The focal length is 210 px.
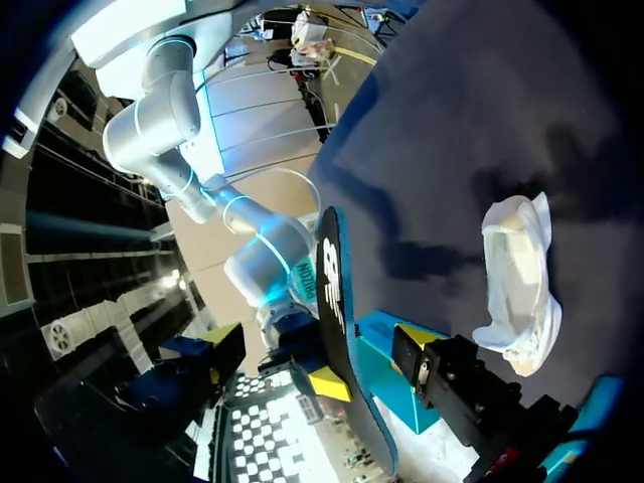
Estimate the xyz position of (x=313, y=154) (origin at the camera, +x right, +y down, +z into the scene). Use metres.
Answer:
(-0.074, -1.024, 2.208)

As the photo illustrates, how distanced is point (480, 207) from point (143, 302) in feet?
25.110

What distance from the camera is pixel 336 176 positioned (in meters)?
0.721

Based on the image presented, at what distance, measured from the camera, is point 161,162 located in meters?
0.314

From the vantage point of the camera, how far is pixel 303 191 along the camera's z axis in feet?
7.188

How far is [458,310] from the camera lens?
1.227ft

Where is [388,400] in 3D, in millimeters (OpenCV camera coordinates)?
(243, 545, 578)

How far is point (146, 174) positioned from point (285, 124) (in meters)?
2.192

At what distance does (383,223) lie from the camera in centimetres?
55.7

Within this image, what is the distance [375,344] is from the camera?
52.6cm

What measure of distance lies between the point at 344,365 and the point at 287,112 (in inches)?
102.57

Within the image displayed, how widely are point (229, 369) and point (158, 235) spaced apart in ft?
26.015

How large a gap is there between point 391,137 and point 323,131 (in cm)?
210.7

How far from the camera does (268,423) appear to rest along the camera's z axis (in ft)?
16.811

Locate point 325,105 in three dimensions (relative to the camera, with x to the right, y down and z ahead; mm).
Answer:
(60, -1553, 1963)

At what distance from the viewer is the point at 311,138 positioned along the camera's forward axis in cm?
218.5

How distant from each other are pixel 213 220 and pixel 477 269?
2.120 metres

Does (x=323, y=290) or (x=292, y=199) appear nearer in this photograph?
(x=323, y=290)

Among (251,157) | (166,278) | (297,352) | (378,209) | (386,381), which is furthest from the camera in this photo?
(166,278)

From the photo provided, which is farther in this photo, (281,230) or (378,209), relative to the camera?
(378,209)

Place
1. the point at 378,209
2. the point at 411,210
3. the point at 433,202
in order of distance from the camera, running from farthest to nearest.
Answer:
1. the point at 378,209
2. the point at 411,210
3. the point at 433,202

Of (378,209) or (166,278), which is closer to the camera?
(378,209)

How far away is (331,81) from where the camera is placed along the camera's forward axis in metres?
1.661
